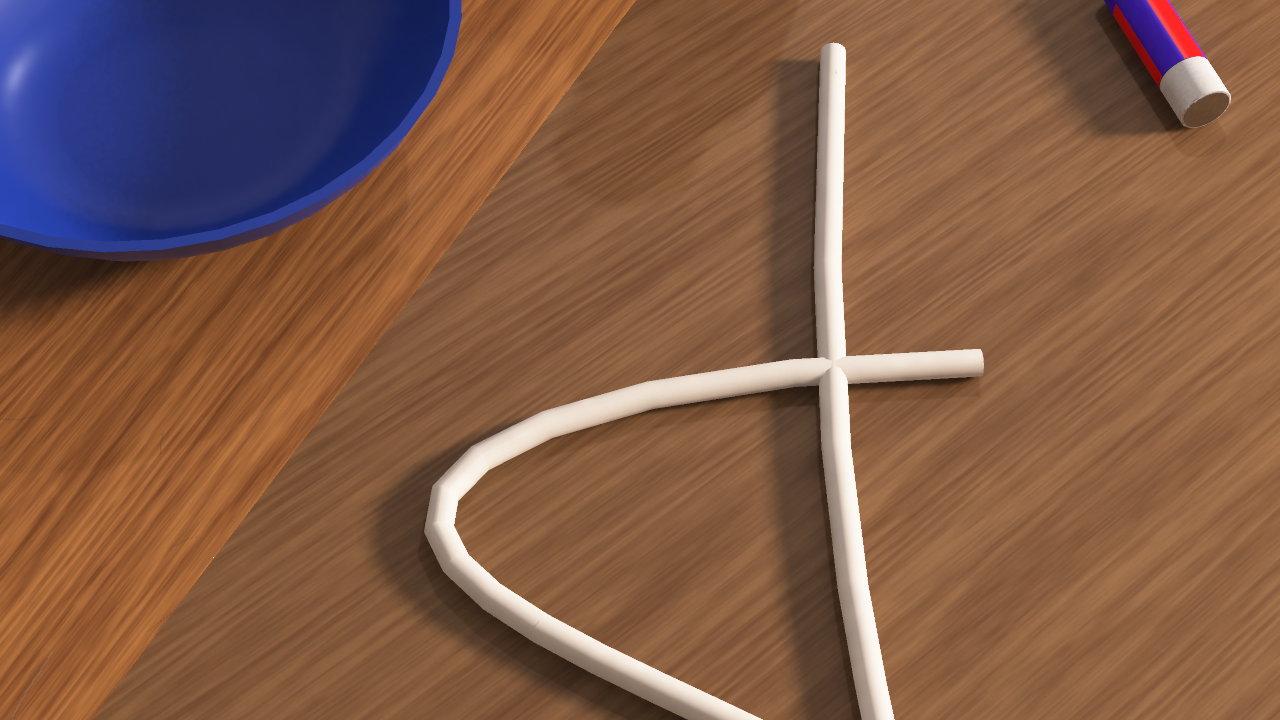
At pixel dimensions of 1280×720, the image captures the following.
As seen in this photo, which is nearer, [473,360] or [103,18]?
[473,360]

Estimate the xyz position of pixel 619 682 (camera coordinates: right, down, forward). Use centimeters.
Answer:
(-0.4, 7.0, 42.1)

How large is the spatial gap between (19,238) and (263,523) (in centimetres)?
8.5

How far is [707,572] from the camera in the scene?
1.450 feet

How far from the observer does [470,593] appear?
43.3cm

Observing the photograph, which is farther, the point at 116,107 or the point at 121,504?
the point at 116,107

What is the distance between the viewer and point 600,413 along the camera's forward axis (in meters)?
0.458

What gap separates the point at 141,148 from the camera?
0.503m

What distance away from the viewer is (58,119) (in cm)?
50.8

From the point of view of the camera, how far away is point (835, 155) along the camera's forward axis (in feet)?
1.651

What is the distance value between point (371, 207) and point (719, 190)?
0.294 feet

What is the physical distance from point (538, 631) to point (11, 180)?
0.183m

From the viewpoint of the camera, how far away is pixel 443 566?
0.436 m

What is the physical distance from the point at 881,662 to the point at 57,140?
0.251 metres

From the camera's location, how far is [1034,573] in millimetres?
443

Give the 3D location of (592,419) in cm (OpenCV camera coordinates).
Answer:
(-1.1, 1.4, 45.8)

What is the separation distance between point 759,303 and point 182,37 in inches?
6.86

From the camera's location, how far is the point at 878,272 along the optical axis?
0.491 m

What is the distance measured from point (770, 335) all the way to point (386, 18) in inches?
5.28

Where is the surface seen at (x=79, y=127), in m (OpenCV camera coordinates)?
(-0.146, -0.060, 0.506)
